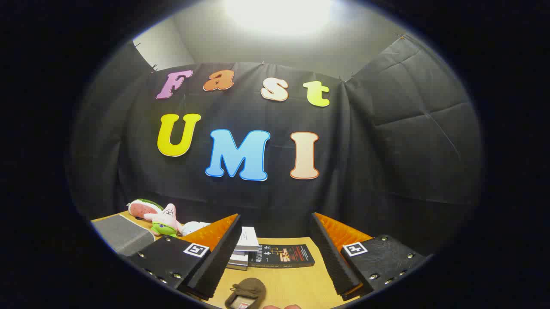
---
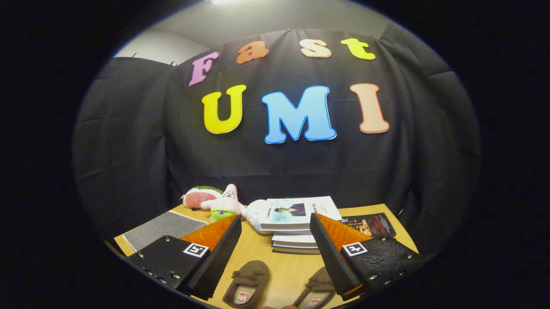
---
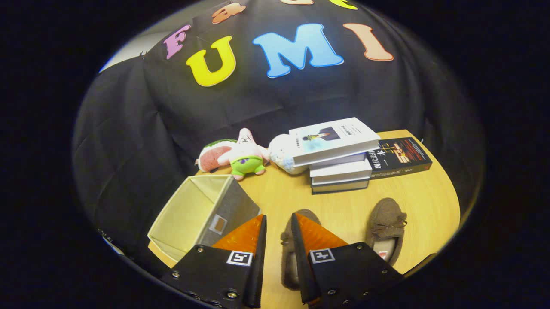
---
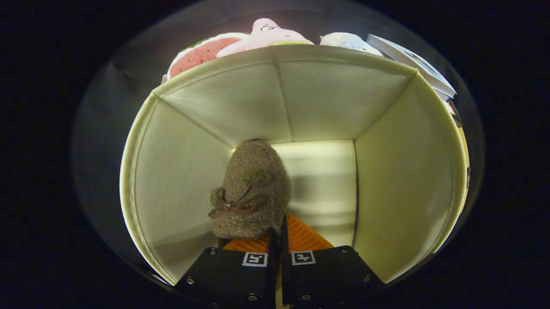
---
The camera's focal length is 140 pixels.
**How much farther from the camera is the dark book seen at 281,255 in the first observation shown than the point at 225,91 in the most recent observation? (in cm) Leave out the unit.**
37.2

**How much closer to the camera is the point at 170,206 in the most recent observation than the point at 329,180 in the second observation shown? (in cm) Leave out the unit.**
59.4

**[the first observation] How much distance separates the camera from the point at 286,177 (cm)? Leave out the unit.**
80.8

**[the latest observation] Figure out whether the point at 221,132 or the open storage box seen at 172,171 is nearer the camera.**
open storage box seen at 172,171

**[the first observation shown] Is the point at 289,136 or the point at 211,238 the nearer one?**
point at 211,238

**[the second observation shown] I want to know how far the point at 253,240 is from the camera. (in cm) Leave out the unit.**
45.1

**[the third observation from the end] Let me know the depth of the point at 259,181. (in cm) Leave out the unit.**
76.4

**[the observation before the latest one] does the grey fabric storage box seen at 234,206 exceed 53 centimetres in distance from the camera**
no

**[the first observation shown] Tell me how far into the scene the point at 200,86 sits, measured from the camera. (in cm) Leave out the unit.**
78.9

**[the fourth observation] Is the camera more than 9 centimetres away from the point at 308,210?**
yes

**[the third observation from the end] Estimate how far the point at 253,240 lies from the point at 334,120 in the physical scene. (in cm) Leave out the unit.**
71.0

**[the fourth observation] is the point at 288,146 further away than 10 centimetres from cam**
yes

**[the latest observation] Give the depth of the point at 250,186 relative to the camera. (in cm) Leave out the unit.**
12.3

